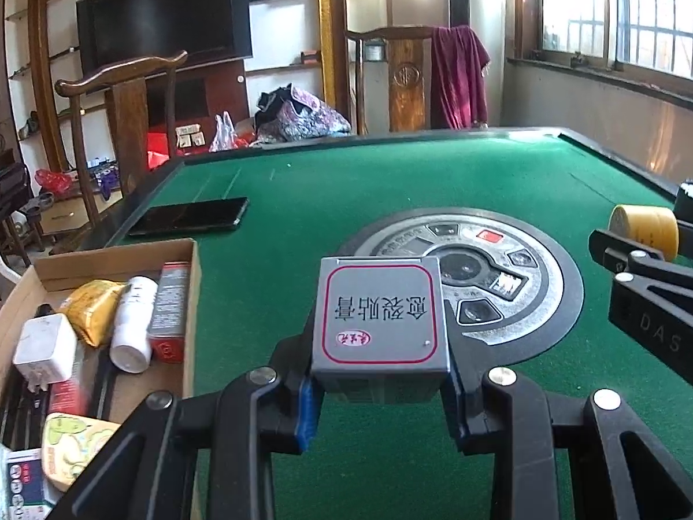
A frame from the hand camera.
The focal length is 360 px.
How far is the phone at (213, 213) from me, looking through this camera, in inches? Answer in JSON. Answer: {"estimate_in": 15.8}
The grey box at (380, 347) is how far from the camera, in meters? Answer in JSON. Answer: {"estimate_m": 0.083}
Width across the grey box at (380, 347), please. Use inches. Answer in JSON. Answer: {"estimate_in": 1.3}
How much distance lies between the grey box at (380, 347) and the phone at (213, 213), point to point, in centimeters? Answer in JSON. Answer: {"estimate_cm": 37.9}
